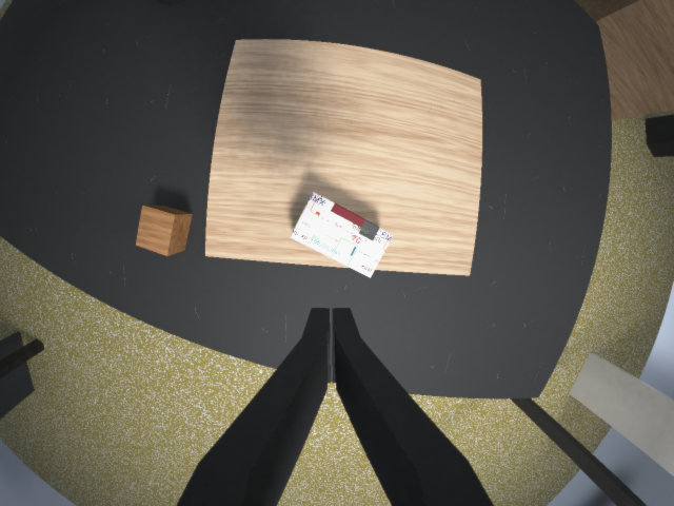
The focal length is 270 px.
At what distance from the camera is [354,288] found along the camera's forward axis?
0.264m

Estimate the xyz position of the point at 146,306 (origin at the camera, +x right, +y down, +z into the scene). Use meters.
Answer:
(-0.211, 0.059, 0.245)

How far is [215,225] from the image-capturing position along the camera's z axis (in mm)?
239

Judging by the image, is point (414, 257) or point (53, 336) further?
point (53, 336)

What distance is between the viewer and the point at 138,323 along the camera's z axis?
3.131ft

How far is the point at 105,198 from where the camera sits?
0.727 ft

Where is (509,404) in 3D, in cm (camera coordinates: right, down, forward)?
(105.5, 92.6, 124.2)

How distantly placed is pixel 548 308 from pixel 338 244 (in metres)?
0.325

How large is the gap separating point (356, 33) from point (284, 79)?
97 millimetres

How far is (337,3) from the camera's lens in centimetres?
21.3

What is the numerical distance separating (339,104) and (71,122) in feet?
1.140

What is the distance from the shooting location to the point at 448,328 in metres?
0.283

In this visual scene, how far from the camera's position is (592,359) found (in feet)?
4.072

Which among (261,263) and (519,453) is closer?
(261,263)

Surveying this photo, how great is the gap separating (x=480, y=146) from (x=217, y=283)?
313 millimetres

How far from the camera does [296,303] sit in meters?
0.261

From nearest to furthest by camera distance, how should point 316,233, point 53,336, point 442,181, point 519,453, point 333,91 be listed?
point 316,233, point 333,91, point 442,181, point 53,336, point 519,453
